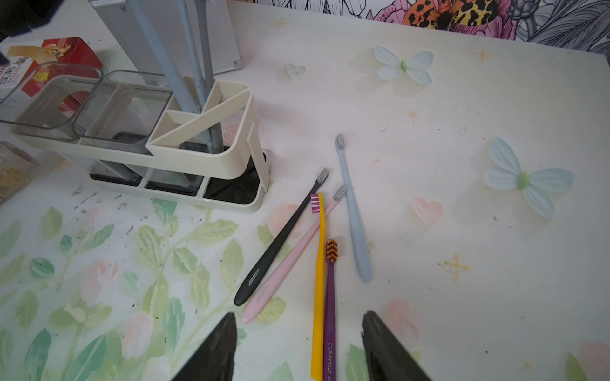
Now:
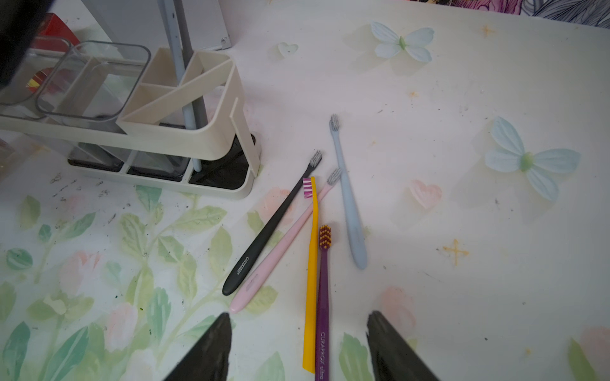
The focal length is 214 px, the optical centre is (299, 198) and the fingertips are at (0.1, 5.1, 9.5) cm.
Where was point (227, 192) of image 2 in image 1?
[239, 206]
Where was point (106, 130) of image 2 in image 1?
[134, 151]
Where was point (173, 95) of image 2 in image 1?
[196, 121]
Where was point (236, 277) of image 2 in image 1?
[247, 289]
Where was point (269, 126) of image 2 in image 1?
[278, 143]
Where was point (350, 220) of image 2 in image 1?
[355, 235]
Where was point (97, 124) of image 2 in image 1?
[126, 146]
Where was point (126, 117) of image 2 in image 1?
[154, 141]
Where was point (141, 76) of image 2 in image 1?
[167, 104]
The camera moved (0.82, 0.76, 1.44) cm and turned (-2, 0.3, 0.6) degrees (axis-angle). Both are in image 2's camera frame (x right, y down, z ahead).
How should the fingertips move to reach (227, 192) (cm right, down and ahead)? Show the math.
Match in image 1: (239, 206)
Lens distortion: small
Corrected for the turn = (239, 206) rotated by (2, -0.3, -0.6) degrees = (238, 199)
Shift in x = 238 - 227 = 11 px
Pixels from centre = 238 - 299 = -61 px
Depth = (focal length * move right - pixels from centre * move ahead) / shift = (214 * 0.82 - (-61) * 1.44) / 11 = (175.48 - (-87.84)) / 11 = 263.32 / 11 = 23.9 cm
Right of the camera = (x - centre x) * depth / focal length = (227 - 299) * 23.9 / 214 = -8.0 cm
Down from the camera = (y - centre y) * depth / focal length = (192 - 198) * 23.9 / 214 = -0.7 cm
From the fingertips = (right, down, depth) - fingertips = (-8.0, -0.7, 23.9) - (0.1, 5.1, 9.5) = (-8.1, -5.8, 14.4) cm
If I closed now, would that point be between the fingertips? no
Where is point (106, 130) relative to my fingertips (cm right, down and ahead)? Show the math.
Match in image 1: (134, 151)
Lens distortion: small
Corrected for the turn = (134, 151) rotated by (2, -0.3, -0.6) degrees = (130, 145)
Shift in x = 130 - 106 = 24 px
Pixels from centre = 130 - 299 = -169 px
Depth = (focal length * move right - pixels from centre * move ahead) / shift = (214 * 0.82 - (-169) * 1.44) / 24 = (175.48 - (-243.36)) / 24 = 418.84 / 24 = 17.5 cm
Right of the camera ≈ -15.8 cm
Down from the camera ≈ -5.2 cm
From the fingertips = (right, down, depth) - fingertips = (-15.8, -5.2, 17.5) - (0.1, 5.1, 9.5) = (-15.9, -10.3, 8.0) cm
If I closed now, would that point be between the fingertips? no
